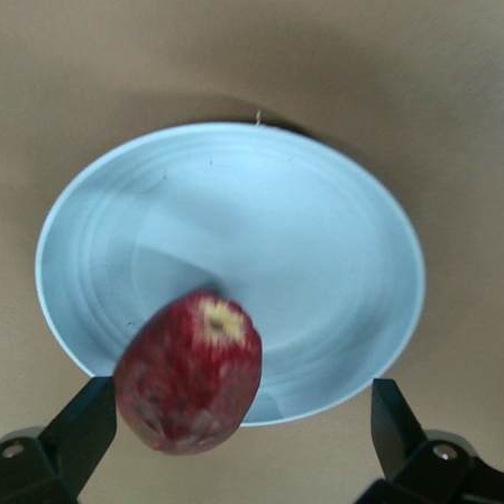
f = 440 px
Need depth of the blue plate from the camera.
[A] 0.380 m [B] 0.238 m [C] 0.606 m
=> [B]
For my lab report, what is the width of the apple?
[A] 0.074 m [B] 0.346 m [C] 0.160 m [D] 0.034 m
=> [A]
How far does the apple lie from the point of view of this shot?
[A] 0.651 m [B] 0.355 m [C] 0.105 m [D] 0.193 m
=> [D]
